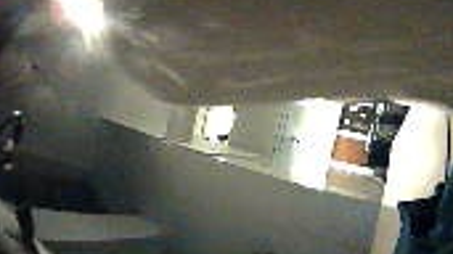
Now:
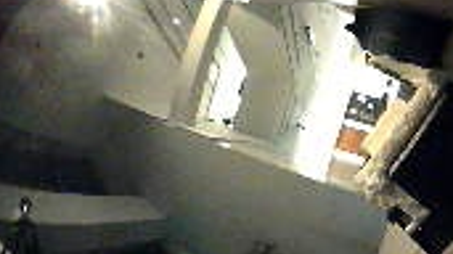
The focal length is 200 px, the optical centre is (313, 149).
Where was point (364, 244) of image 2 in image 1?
[359, 244]
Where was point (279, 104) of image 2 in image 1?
[273, 119]
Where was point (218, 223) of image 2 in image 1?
[219, 236]
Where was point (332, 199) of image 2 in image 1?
[328, 205]
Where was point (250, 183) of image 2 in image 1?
[248, 195]
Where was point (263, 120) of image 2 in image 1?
[258, 135]
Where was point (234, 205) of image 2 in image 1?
[233, 217]
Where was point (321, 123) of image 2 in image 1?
[316, 135]
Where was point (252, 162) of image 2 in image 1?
[249, 175]
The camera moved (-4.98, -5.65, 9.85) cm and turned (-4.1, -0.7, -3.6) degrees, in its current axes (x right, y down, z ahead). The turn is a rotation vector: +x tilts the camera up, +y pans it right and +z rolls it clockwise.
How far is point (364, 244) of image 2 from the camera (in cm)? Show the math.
Same point in image 1: (359, 244)
Lens distortion: too large to triangulate
Estimated depth ≈ 198.5 cm
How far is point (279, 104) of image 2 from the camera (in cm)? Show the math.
Same point in image 1: (273, 119)
Lens distortion: small
Corrected for the turn = (273, 119) rotated by (4.1, 0.7, 3.6) degrees = (277, 102)
Parallax in x = 277 - 279 = -2 px, too small to triangulate
Estimated depth ≈ 324.7 cm
